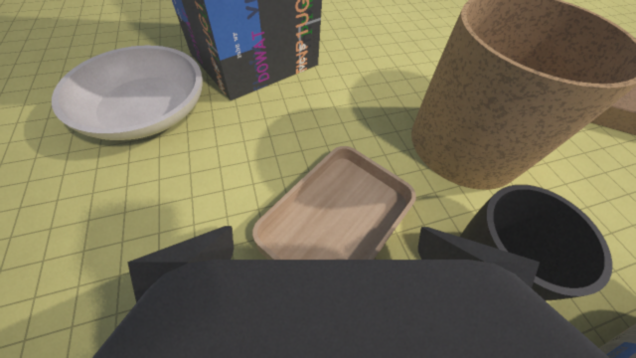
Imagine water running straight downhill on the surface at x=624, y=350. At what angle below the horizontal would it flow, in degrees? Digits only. 77
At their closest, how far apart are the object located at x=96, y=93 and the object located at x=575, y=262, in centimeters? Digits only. 18
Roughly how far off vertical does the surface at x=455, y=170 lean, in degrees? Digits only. 4
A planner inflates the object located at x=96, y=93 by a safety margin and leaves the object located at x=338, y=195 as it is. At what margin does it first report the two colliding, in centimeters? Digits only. 9
